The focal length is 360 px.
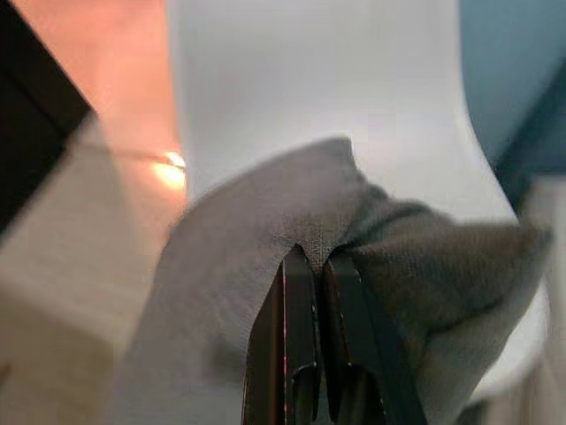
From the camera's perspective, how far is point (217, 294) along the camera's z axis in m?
0.131

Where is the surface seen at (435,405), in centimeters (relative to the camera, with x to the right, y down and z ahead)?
(4.5, 5.9, 10.6)

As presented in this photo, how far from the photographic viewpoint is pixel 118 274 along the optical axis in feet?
2.903

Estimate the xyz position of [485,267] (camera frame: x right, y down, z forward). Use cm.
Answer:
(5.0, 1.5, 8.9)

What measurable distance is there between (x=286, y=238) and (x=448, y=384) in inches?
2.53

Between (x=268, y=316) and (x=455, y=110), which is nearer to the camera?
(x=268, y=316)

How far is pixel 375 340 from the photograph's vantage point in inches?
2.83

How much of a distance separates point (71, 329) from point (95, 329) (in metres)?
0.061

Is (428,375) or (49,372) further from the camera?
(49,372)

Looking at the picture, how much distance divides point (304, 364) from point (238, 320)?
0.191 feet

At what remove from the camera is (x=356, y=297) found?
0.080m

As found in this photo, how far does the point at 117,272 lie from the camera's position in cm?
88.8

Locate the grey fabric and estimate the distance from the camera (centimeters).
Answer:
[222, 293], 12.9 centimeters

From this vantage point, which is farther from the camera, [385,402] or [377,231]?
[377,231]

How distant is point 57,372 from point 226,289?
91.2cm

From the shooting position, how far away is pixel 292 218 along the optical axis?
0.121 metres

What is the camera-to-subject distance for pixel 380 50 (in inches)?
19.23

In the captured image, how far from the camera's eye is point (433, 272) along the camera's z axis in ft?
0.337
